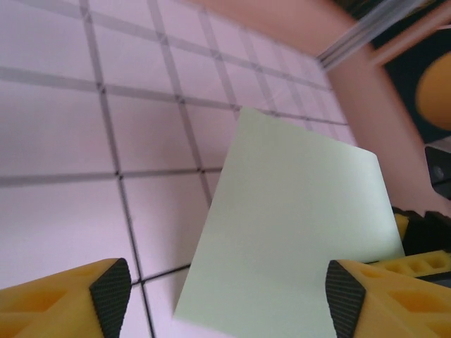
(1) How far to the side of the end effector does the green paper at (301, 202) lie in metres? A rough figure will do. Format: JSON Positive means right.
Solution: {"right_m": 0.05}
